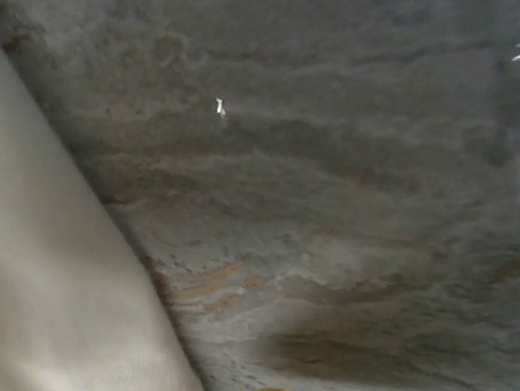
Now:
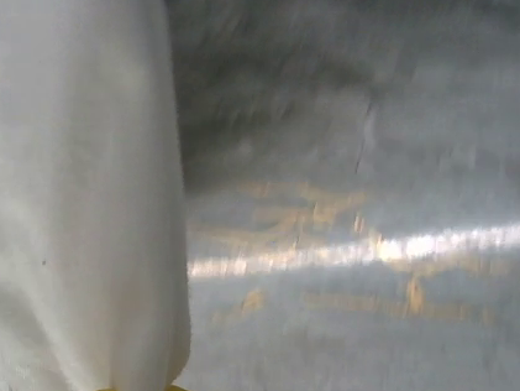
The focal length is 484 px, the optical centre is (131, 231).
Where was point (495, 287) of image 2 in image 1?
out of view
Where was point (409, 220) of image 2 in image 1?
out of view
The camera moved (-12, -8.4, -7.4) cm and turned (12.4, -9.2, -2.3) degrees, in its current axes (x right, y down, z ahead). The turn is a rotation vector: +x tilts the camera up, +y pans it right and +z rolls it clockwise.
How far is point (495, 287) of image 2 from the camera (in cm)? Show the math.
Same point in image 1: out of view, so can't triangulate
Depth ≈ 12.3 cm
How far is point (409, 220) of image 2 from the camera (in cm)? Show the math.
Same point in image 1: out of view, so can't triangulate
Depth ≈ 12.5 cm
